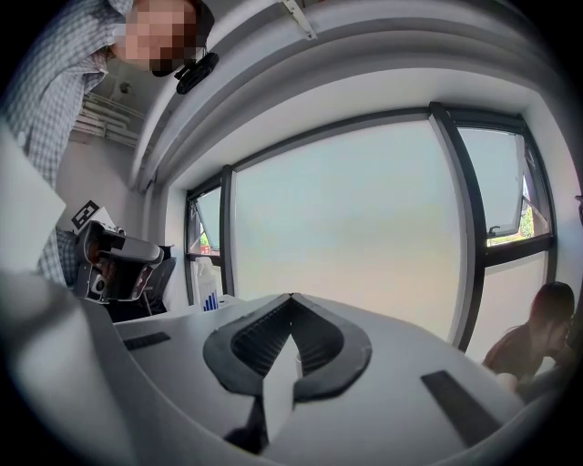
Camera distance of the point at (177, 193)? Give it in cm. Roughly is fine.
142
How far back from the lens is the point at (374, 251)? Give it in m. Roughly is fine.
0.67
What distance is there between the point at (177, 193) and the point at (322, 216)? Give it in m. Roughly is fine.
1.79
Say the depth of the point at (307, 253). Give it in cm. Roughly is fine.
86
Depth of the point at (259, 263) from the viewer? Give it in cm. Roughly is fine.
104
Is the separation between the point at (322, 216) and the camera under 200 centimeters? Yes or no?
Yes.
